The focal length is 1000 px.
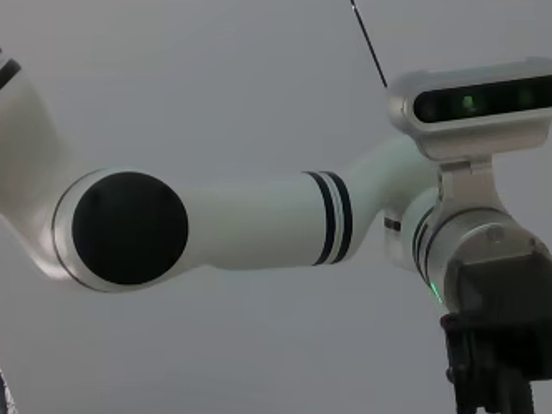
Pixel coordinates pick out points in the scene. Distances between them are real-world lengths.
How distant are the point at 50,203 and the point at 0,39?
382mm

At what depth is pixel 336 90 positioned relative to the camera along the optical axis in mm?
861

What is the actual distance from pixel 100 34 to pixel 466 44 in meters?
0.310

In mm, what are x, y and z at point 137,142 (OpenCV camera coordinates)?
(-115, -54, 859)

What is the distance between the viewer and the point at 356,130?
86.2 centimetres

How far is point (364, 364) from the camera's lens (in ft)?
2.864

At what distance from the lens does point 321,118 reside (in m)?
0.861

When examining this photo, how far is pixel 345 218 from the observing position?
1.865ft

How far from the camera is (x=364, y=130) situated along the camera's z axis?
0.862 metres

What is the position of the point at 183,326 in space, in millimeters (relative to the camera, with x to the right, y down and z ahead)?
(-77, 102, 871)

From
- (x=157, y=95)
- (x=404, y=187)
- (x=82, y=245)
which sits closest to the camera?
(x=82, y=245)

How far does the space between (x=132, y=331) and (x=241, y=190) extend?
0.351m

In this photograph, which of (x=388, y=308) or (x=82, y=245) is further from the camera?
(x=388, y=308)

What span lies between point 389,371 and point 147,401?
207mm

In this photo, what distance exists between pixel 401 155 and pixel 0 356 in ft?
1.435

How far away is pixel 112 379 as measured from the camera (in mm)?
872

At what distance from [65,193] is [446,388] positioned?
467 millimetres

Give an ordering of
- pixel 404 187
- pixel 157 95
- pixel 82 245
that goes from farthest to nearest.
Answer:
pixel 157 95 > pixel 404 187 > pixel 82 245

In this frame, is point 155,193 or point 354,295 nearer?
point 155,193

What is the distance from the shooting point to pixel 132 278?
0.514 metres

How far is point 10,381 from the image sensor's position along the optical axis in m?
0.873

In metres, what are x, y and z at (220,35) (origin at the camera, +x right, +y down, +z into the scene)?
(-0.047, -0.145, 0.858)

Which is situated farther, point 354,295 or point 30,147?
point 354,295
